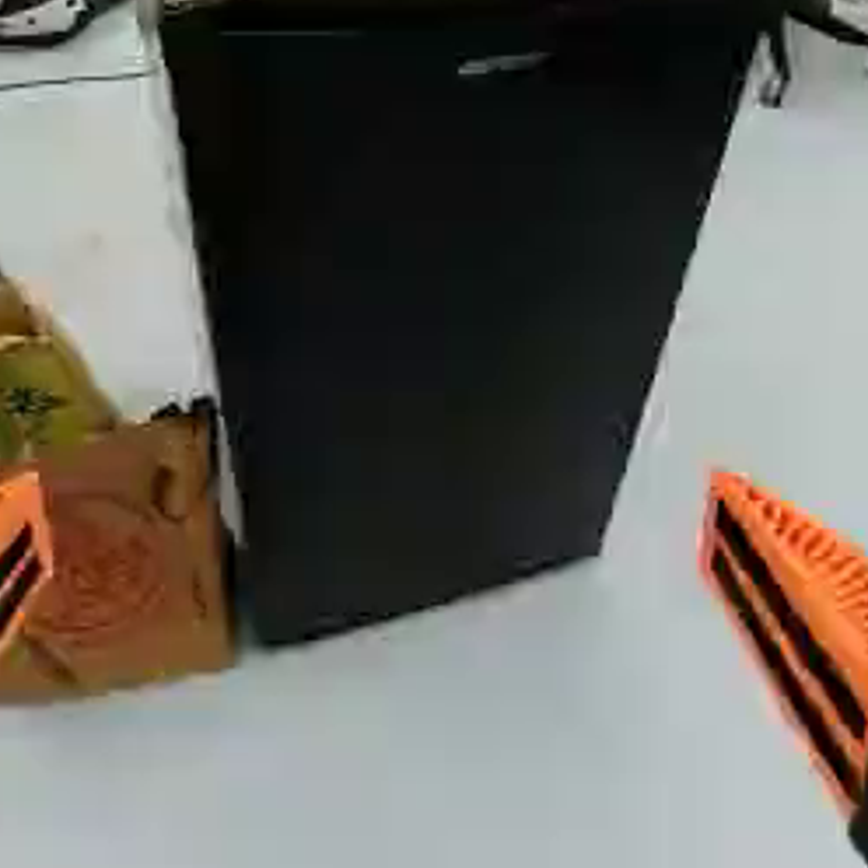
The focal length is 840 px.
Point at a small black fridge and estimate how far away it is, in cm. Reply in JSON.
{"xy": [453, 64], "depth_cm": 56.9}
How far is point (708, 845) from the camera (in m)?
0.856
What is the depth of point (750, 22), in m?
0.625
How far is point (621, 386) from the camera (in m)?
0.871
